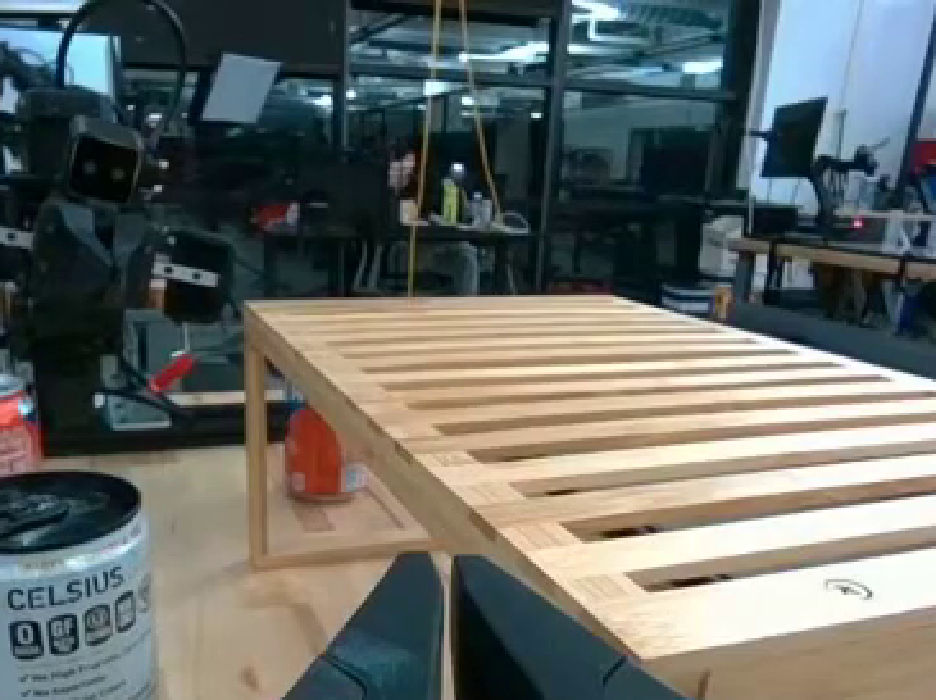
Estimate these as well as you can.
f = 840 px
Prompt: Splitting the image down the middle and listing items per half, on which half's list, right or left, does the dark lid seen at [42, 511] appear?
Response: left

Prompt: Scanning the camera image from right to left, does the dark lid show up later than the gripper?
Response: yes

